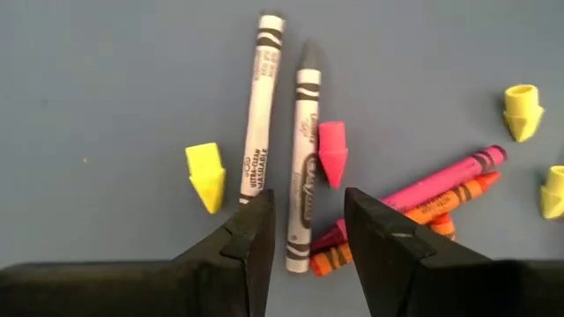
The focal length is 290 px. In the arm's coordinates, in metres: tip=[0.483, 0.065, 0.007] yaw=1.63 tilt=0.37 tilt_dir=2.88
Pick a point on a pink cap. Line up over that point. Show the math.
Pink cap: pixel (332, 151)
Where the gripper would land: (308, 206)
Error right in the picture ≈ 0.008 m
Error up in the picture ≈ 0.021 m
Picture right, in the arm's axes = (cos(yaw), sin(yaw)) = (cos(1.63), sin(1.63)) = (-0.059, 0.998)
Picture up, in the arm's axes = (-sin(yaw), cos(yaw)) = (-0.998, -0.059)
Move = error right · picture right + error up · picture up = 0.008 · (-0.059, 0.998) + 0.021 · (-0.998, -0.059) = (-0.021, 0.007) m
Target = tip + move = (0.483, 0.065) + (-0.021, 0.007) = (0.462, 0.072) m
Length of the move = √((-0.021)² + 0.007²) = 0.022 m
Already lined up (within 0.02 m)? 0.022 ≥ 0.02, so no
